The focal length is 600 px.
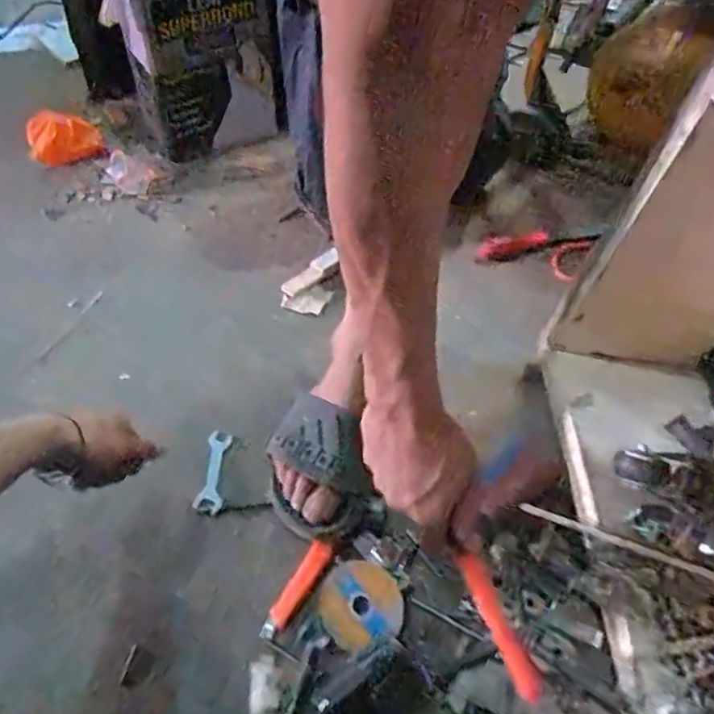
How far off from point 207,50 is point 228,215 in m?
0.30

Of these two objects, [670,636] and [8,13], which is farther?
[8,13]

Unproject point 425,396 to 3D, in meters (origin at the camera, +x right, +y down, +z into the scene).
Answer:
(0.047, 0.026, 0.457)

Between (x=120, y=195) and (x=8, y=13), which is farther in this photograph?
(x=8, y=13)

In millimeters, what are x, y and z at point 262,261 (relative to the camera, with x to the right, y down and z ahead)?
(-154, -155, 945)

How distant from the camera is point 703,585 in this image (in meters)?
0.57

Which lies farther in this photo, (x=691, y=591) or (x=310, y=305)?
(x=310, y=305)

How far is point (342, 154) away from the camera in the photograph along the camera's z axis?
0.37 meters

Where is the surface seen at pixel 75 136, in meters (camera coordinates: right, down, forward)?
(-0.560, -0.437, 1.090)

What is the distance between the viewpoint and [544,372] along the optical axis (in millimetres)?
760

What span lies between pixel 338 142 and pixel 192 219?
71.5 centimetres

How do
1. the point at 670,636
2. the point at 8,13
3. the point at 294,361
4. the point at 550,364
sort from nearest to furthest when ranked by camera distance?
the point at 670,636 < the point at 550,364 < the point at 294,361 < the point at 8,13

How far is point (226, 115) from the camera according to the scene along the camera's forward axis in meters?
1.07

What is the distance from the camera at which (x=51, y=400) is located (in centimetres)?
73.5

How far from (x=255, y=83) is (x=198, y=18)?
0.537 ft

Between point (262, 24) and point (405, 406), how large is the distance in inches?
34.58

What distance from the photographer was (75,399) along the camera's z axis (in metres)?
0.74

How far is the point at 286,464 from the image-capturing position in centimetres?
66.1

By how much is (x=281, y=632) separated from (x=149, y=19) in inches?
35.42

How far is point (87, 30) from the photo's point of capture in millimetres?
1099

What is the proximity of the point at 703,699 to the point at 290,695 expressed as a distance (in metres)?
0.32

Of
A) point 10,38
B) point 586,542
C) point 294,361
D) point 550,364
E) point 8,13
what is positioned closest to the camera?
point 586,542

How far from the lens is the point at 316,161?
2.902 feet
